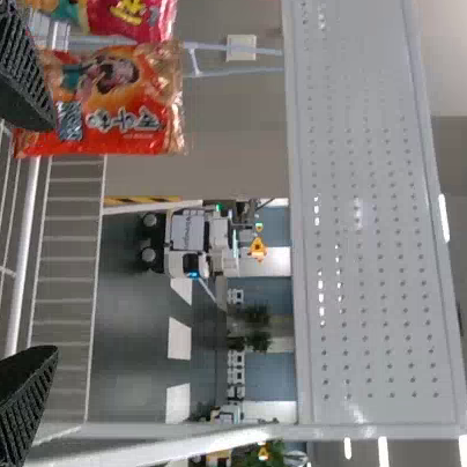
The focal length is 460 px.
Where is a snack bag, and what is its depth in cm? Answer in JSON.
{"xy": [117, 95], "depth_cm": 58.2}
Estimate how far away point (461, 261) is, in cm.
247.4
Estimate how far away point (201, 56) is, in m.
1.855
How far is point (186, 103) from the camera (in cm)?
178.5
